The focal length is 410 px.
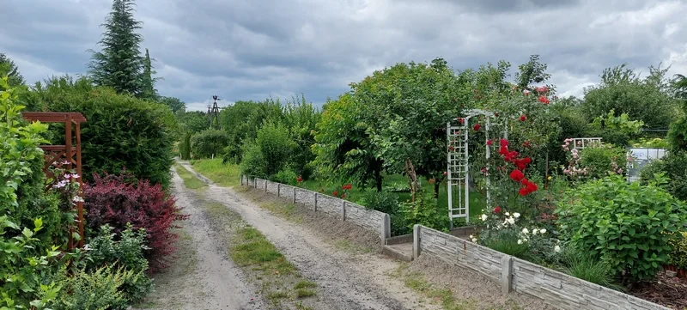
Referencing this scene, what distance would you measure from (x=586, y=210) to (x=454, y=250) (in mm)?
1831

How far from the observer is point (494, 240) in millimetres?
5484

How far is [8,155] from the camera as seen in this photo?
2.53m

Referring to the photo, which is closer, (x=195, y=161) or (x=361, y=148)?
(x=361, y=148)

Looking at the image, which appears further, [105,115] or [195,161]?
[195,161]

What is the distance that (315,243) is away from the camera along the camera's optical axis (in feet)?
25.9

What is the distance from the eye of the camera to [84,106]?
25.5ft

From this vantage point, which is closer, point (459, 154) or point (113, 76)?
point (459, 154)

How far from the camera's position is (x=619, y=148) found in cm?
986

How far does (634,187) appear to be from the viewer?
4.21 m

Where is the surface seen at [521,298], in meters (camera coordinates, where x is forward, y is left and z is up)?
(4.46, -1.96, -1.58)

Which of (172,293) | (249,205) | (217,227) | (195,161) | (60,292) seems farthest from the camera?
(195,161)

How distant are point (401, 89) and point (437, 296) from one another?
4727 mm

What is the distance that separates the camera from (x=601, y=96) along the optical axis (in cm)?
2117

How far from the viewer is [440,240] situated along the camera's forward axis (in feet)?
19.3

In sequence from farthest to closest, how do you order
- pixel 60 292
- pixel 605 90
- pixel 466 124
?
pixel 605 90, pixel 466 124, pixel 60 292

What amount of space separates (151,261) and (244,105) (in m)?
35.7

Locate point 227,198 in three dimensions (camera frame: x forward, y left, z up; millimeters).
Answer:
(14695, 4216, -1587)

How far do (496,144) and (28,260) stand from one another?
6661 mm

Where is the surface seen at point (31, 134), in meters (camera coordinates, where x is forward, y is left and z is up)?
(2.92, 2.25, 0.15)

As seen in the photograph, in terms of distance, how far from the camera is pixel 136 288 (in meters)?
4.82

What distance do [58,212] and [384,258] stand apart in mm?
4556

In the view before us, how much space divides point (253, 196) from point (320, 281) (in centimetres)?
951
